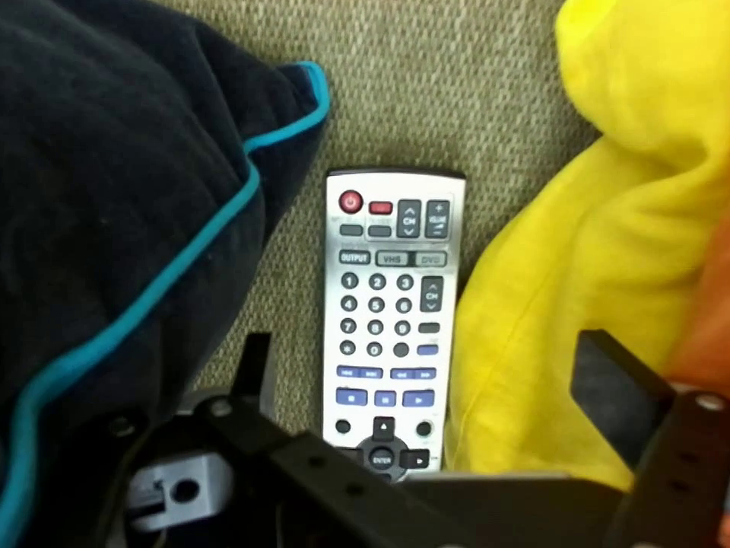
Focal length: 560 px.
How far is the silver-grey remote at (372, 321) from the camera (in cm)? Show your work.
Physical size ≈ 5.0 cm
Endpoints: (323, 318), (453, 328)
Size in the image = √((453 - 323)² + (328 - 318)²) = 130 px
Depth = focal length × physical size / size in the image = 560 × 5.0 / 130 = 21.5 cm
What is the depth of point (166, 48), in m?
0.156
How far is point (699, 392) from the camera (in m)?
0.119
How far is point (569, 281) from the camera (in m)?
0.174
